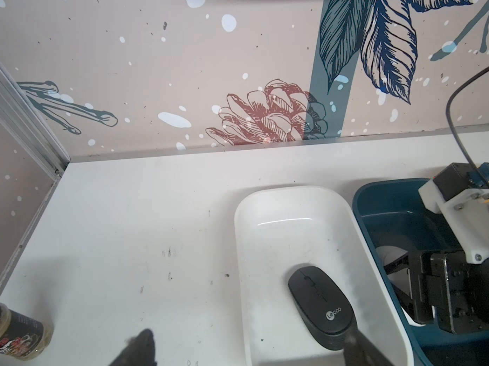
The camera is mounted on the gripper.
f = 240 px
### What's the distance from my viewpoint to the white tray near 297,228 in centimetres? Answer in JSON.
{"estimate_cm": 38.4}

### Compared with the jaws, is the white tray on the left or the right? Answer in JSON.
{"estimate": "right"}

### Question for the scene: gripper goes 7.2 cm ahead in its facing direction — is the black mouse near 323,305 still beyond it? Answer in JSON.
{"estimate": true}

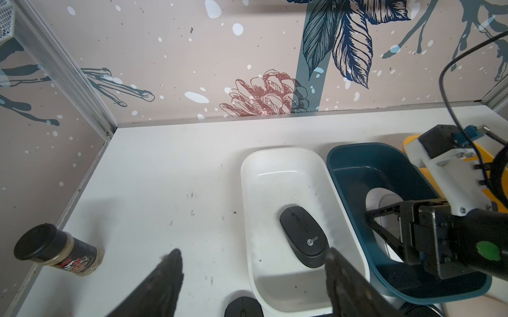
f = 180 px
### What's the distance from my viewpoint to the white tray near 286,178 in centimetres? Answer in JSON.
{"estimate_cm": 39.3}

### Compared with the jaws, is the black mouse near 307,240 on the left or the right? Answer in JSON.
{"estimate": "right"}

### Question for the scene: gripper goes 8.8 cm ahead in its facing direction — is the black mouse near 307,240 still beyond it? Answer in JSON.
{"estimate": true}

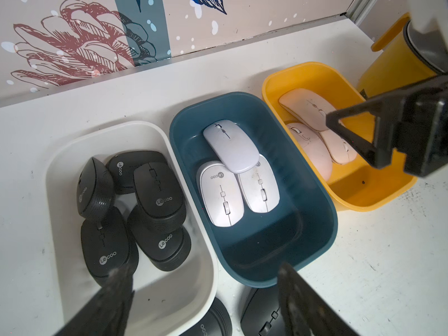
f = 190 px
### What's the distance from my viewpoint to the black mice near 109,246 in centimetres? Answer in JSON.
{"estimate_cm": 23.8}

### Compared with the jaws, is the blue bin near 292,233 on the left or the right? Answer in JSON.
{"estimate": "right"}

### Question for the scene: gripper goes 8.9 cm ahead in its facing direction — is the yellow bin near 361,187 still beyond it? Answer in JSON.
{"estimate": true}

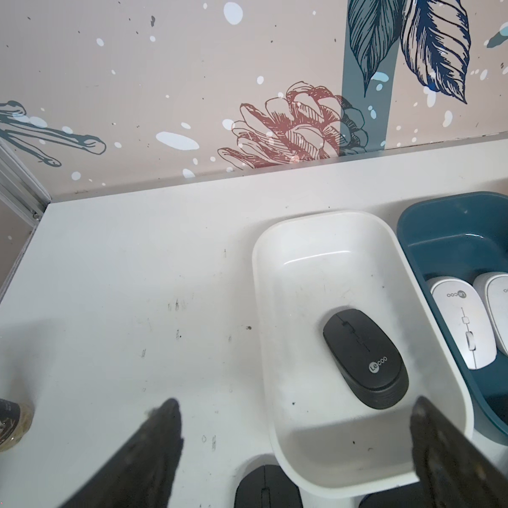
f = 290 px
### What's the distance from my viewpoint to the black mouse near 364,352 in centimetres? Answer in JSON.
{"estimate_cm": 28.3}

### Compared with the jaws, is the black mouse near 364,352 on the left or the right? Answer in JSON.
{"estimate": "right"}

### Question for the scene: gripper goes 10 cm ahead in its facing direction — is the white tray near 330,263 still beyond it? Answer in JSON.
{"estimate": true}

